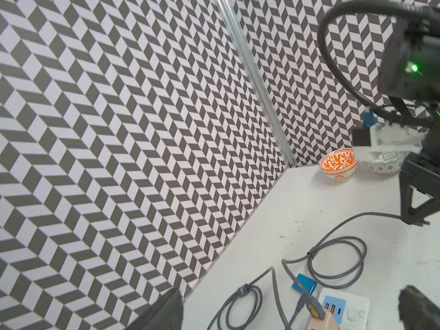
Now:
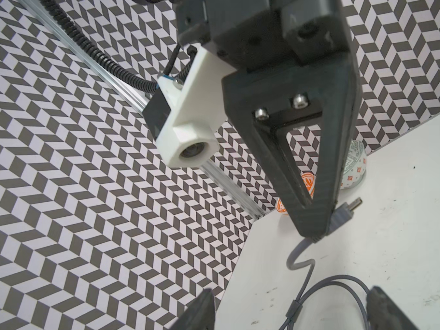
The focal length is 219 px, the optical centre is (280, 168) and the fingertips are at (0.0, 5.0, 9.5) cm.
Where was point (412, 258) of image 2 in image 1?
[418, 237]
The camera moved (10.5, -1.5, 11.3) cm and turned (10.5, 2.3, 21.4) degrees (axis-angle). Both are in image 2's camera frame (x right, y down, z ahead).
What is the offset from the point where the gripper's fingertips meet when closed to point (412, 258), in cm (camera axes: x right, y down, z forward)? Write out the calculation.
In image 1: (418, 237)
Lens distortion: small
With the camera's turn undone = (418, 237) rotated by (-10.5, -2.3, -21.4) degrees = (436, 224)
Parallax in y = 224 - 258 = -34 px
Pixels from centre = 224 - 168 = 56 px
Depth = (focal length × move down - pixels from centre × move ahead) / parallax = (219 × (-1.5) - 56 × 11.3) / (-34) = (-328.5 - 632.8) / (-34) = -961.3 / (-34) = 28.3 cm
Right of the camera ≈ 16.8 cm
Down from the camera ≈ 10.7 cm
Offset = (right, down, depth) - fingertips = (16.8, 10.7, 28.3) - (0.0, 5.0, 9.5) = (16.8, 5.7, 18.8) cm
Is that point where the fingertips would close? no
